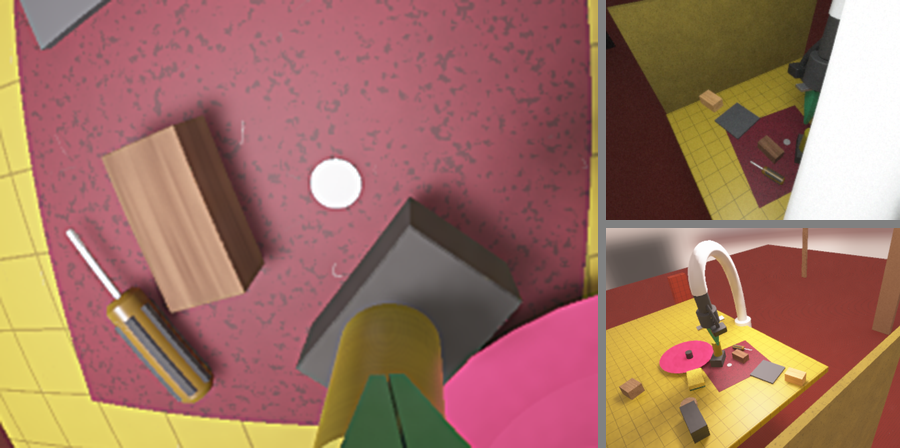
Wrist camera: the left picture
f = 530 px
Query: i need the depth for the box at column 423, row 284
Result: 17.8 cm
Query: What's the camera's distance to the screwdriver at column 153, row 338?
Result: 23.2 cm
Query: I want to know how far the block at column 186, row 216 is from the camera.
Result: 19.6 cm
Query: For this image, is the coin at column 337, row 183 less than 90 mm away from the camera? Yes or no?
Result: no
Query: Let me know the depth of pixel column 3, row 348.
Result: 29.0 cm
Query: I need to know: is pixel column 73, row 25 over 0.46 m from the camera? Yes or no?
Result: no
